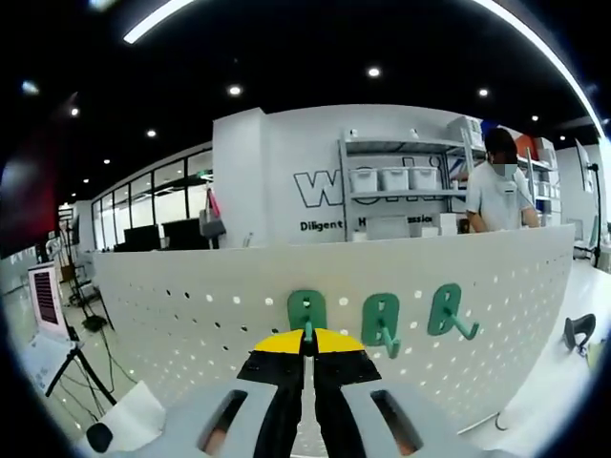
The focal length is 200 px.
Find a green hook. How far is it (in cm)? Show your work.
Pixel: (306, 311)
Edges: (288, 316), (326, 316)
Apparent size = 326 - 288 = 38 px
Real size: about 2.5 cm
Depth = focal length * real size / apparent size = 200 * 2.5 / 38 = 13.2 cm
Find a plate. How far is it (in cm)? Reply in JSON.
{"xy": [191, 305], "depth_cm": 14.5}
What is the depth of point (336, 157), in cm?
242.4
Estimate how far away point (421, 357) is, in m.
0.125
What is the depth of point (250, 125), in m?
2.232
